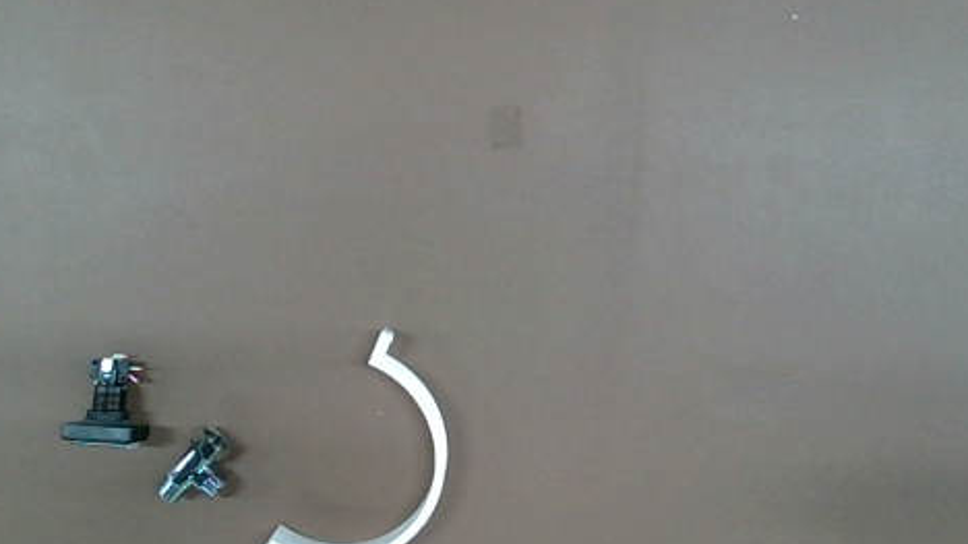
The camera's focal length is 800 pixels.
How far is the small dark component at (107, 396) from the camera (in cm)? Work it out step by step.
Real span ≈ 6.3 cm
Edge pixels: (103, 446), (111, 357)
Span in pixels = √((111 − 103)² + (446 − 357)²) = 89 px
Distance = focal length × real span / span in pixels = 800 × 6.3 / 89 = 56.6 cm
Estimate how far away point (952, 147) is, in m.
0.56
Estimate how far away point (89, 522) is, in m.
0.59
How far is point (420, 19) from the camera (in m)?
0.56
